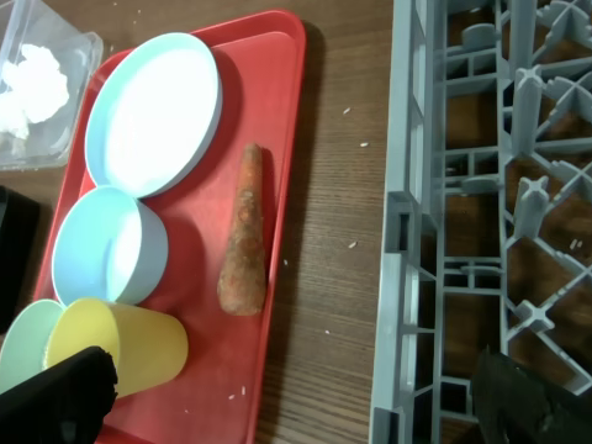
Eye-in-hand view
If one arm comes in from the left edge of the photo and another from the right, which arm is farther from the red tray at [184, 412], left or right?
right
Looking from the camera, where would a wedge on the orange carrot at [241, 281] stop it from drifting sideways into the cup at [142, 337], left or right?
left
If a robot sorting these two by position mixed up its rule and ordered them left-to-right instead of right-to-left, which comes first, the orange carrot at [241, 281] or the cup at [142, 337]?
the cup
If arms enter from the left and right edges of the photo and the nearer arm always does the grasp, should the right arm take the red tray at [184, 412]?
no
